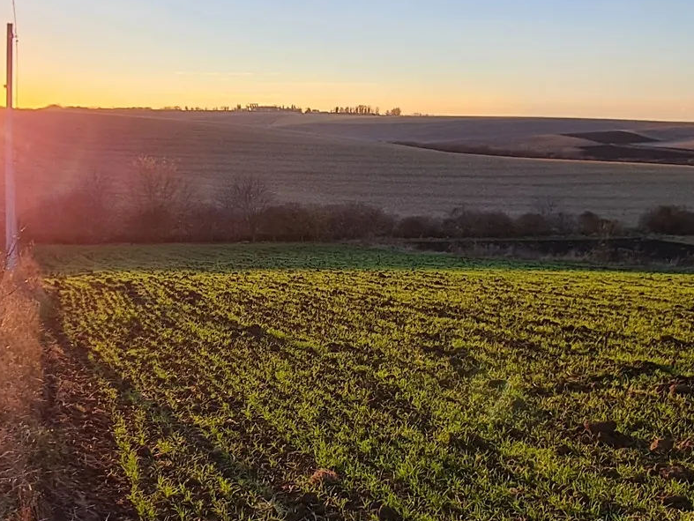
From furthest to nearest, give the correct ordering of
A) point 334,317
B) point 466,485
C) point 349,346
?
1. point 334,317
2. point 349,346
3. point 466,485

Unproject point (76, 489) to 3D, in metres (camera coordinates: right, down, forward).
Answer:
(-2.46, 2.10, 6.56)

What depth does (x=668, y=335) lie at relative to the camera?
12129 mm

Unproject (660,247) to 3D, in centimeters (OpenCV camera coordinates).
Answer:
(1320, -64, 3533)

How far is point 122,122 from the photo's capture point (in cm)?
7322

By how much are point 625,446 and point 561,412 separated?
962 millimetres

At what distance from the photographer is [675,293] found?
17.2 m

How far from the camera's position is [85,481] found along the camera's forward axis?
677 centimetres

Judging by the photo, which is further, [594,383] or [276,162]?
[276,162]

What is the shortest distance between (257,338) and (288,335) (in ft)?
1.83

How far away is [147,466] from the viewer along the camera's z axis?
279 inches

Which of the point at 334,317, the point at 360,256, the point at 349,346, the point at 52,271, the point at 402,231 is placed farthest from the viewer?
the point at 402,231

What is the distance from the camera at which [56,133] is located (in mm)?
65029

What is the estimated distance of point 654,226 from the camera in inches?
1628

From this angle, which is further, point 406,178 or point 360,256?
point 406,178

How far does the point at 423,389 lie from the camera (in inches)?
380

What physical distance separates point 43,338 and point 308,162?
166 feet

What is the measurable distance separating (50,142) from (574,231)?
141ft

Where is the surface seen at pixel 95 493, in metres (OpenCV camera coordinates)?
(-2.27, 2.11, 6.54)

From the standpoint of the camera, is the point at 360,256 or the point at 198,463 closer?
the point at 198,463

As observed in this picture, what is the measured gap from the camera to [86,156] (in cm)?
5661

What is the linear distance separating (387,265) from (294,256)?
5.48 m

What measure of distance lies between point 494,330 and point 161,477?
23.9 feet
